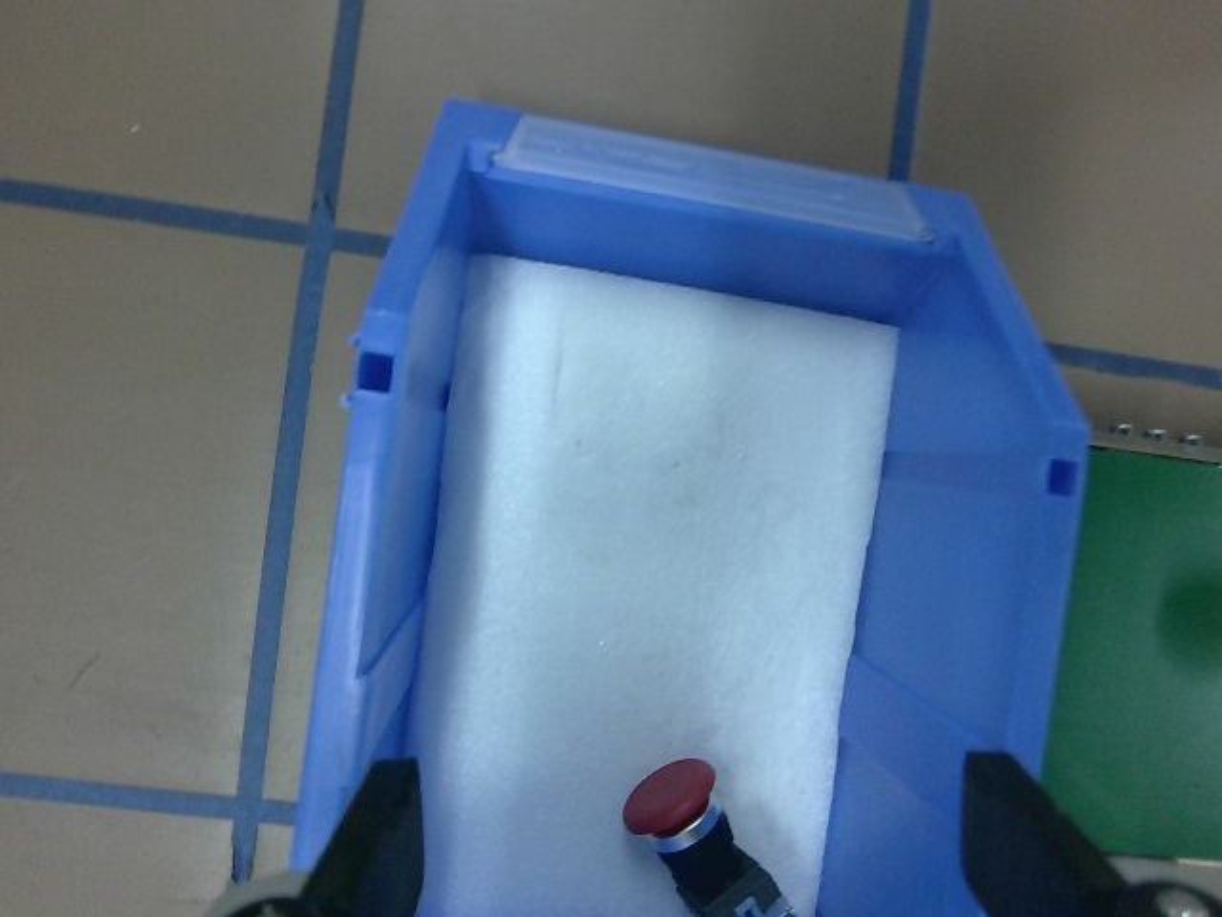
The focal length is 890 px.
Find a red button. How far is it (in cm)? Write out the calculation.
Position in the image: (669, 801)
Edges: (629, 827), (713, 770)
Span in pixels = sqrt((713 - 629)^2 + (827 - 770)^2) = 102 px
True span ≈ 3.6 cm
Depth = focal length * true span / span in pixels = 890 * 3.6 / 102 = 31.4 cm
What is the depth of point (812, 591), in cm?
35.3
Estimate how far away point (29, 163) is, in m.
0.347
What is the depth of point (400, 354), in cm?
23.0
